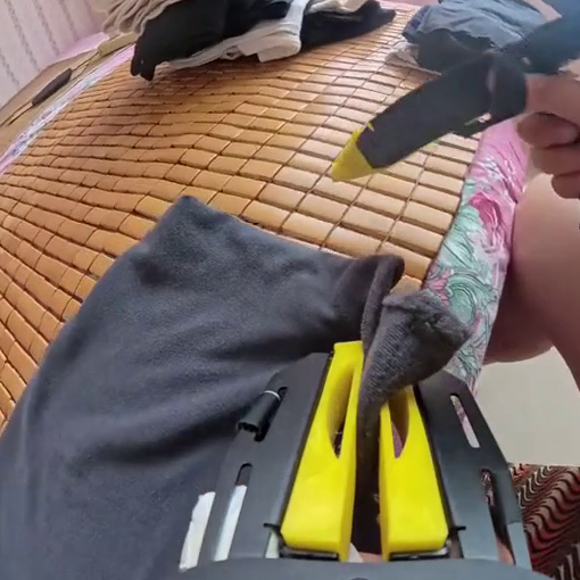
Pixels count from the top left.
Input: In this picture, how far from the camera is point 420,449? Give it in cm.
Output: 6.8cm
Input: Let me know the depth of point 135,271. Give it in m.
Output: 0.295m
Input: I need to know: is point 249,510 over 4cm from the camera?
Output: Yes
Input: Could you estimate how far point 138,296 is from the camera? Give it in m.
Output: 0.285m
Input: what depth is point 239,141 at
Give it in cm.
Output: 39.5cm
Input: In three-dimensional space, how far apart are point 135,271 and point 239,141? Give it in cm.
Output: 20.9cm
